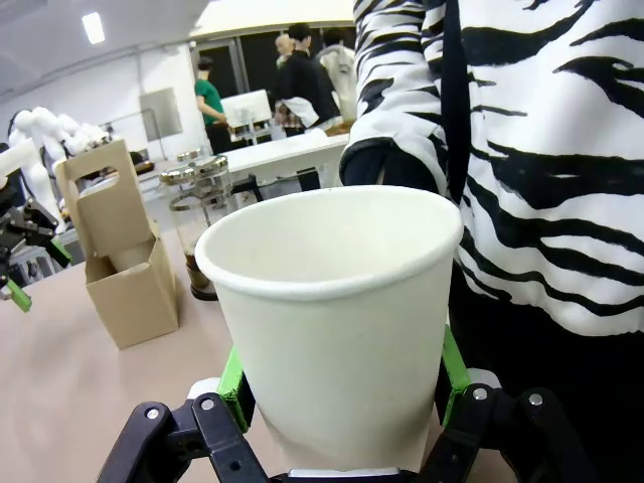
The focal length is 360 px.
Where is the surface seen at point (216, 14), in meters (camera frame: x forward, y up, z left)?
(5.267, 4.132, 1.851)

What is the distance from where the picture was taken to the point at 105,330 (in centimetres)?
41.9

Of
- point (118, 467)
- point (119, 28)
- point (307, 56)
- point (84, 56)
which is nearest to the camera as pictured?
point (118, 467)

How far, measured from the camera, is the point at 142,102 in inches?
207.95

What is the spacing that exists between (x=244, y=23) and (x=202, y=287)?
21.903ft

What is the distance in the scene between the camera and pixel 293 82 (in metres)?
2.67

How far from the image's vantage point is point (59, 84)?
443.4 cm

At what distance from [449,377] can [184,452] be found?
0.283 ft

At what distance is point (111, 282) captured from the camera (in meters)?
0.34

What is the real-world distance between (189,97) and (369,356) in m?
6.64

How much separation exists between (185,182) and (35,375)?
31.7 centimetres

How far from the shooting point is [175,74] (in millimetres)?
5445

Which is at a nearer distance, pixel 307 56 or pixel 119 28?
pixel 307 56

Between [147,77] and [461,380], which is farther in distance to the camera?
[147,77]

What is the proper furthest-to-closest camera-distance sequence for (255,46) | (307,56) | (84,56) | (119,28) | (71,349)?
1. (255,46)
2. (84,56)
3. (119,28)
4. (307,56)
5. (71,349)

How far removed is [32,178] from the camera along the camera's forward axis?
1.48m

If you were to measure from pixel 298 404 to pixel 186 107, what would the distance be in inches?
259.37

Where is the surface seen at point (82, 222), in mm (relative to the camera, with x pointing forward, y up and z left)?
(376, 34, 292)

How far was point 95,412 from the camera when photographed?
0.919 feet

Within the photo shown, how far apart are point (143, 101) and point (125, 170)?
241.23 inches

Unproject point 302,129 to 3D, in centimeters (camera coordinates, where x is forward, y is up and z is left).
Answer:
(308.6, 106.6, 17.8)

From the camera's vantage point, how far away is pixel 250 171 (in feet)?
4.75

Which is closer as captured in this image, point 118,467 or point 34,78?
point 118,467
